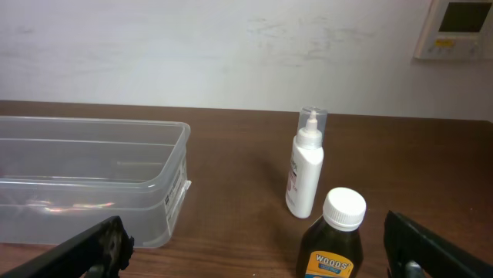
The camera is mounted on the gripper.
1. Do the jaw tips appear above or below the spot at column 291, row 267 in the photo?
above
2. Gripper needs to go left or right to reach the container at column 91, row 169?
left
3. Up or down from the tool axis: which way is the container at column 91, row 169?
down
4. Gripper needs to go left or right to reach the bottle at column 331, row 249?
right
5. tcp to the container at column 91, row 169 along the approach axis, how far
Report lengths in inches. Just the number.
10
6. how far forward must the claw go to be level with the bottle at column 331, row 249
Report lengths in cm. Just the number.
7
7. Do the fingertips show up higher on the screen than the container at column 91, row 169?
no
